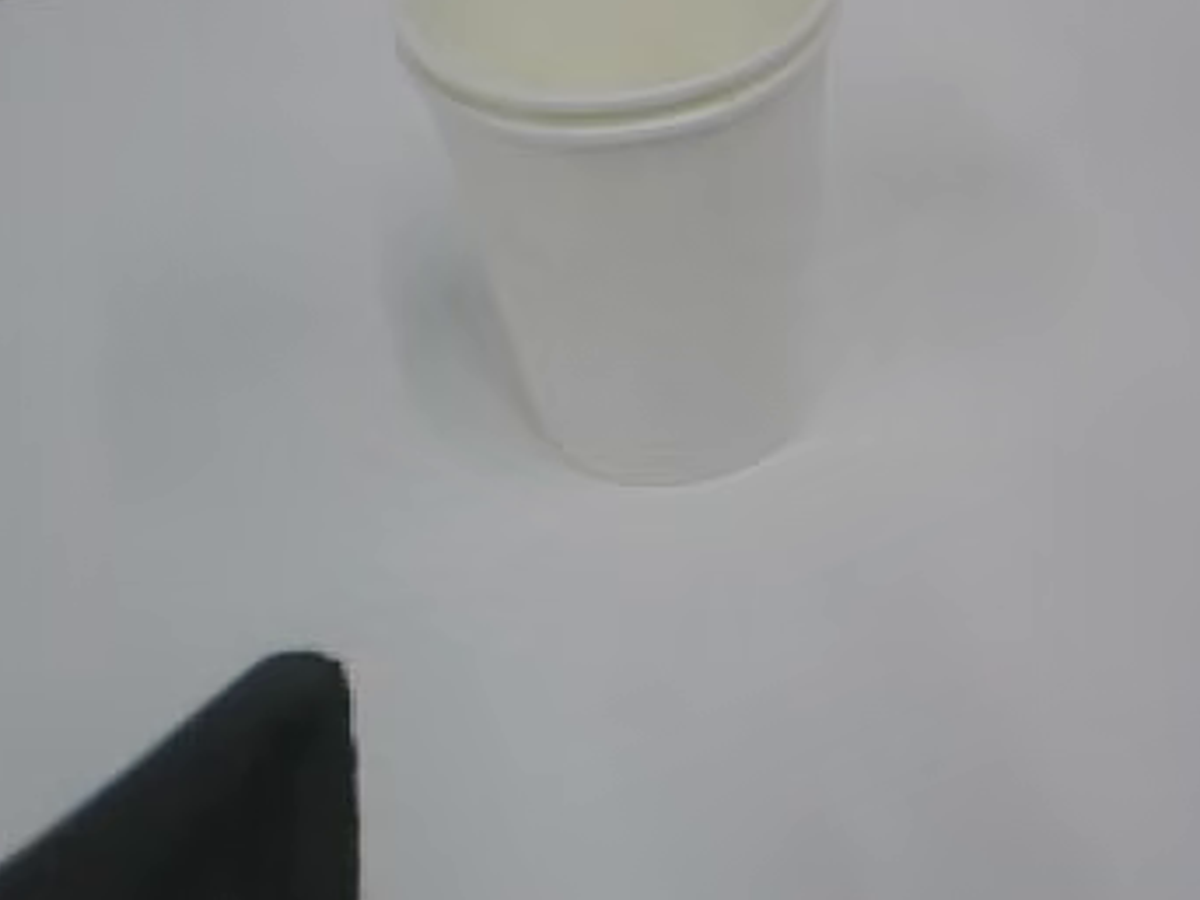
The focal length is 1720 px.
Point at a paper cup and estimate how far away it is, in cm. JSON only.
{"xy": [613, 33], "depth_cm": 29.2}
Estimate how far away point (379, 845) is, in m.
0.253
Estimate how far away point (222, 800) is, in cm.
9.6
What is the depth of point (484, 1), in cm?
28.0
